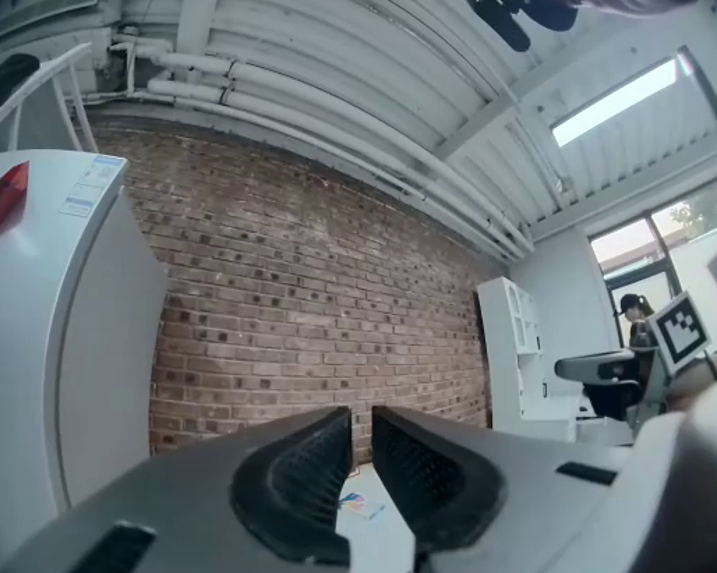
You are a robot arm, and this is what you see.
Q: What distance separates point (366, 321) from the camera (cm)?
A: Approx. 111.5 cm.
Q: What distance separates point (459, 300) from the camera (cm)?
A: Approx. 166.3 cm.
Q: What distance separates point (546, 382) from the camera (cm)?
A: Approx. 175.5 cm.
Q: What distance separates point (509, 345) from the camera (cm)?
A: Approx. 141.3 cm.
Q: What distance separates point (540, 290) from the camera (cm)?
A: Approx. 224.5 cm.
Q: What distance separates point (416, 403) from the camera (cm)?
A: Approx. 109.7 cm.
